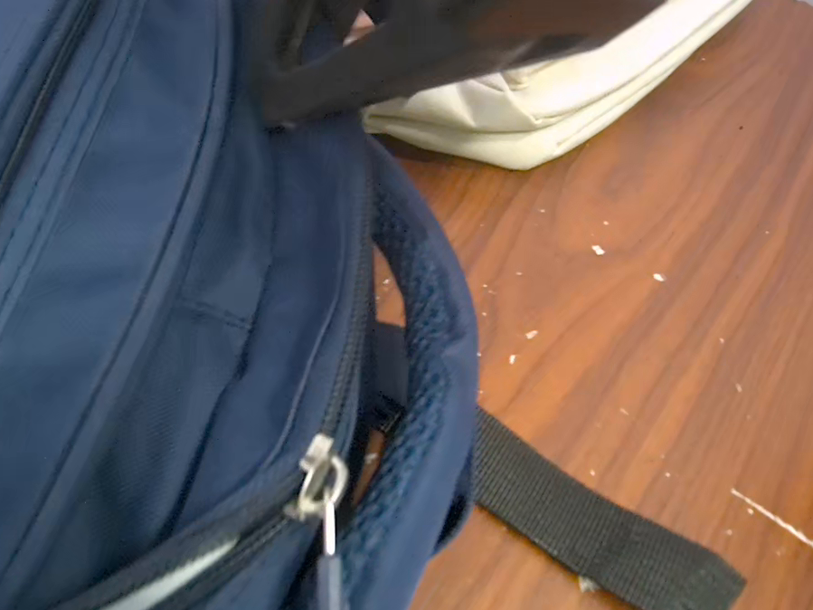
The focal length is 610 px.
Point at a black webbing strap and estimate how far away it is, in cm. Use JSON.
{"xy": [631, 556], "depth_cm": 16.9}
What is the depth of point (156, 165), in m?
0.130
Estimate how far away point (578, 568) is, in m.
0.166
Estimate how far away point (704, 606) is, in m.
0.163
